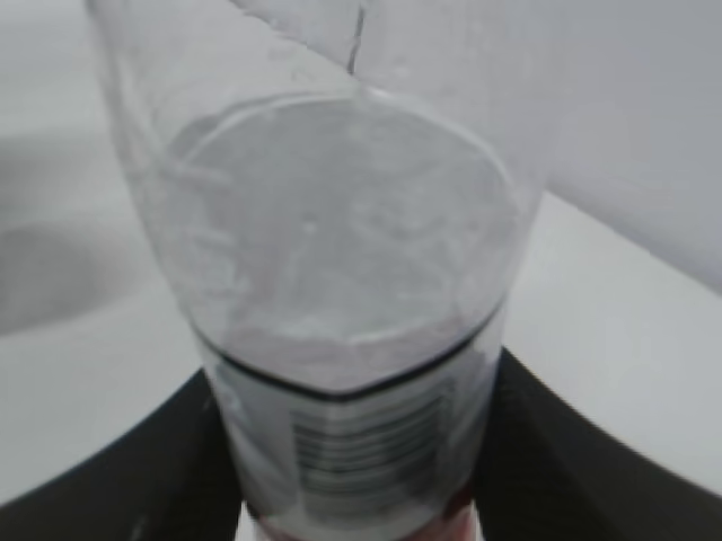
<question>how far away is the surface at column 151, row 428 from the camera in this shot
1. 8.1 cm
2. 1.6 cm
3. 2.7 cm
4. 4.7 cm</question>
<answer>1.</answer>
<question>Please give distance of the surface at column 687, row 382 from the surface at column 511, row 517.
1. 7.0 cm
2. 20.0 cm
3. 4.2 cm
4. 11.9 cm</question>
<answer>2.</answer>
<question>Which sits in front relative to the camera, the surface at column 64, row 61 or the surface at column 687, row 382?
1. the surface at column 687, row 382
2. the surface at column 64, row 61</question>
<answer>1.</answer>
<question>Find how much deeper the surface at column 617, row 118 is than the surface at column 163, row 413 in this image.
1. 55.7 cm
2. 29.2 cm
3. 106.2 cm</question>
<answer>2.</answer>
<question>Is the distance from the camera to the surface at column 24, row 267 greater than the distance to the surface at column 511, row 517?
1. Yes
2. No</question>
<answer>1.</answer>
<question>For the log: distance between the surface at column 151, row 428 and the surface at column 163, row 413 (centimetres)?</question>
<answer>0.5 cm</answer>
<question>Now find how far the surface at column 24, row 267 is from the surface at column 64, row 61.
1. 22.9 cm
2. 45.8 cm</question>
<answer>1.</answer>
